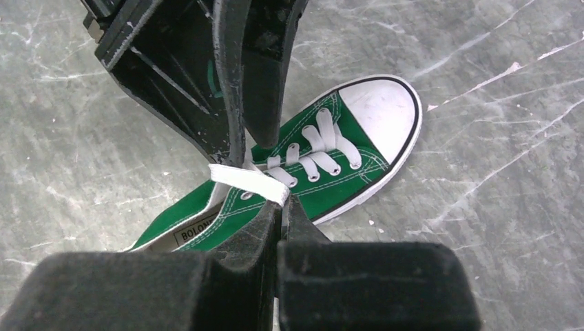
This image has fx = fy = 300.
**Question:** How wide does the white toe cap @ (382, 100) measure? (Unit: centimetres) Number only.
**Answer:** 5.1

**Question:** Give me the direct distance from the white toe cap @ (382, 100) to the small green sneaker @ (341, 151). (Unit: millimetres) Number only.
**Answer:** 51

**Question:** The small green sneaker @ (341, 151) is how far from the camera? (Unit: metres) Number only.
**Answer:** 0.225

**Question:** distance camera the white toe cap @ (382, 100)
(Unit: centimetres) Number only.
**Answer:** 23.0

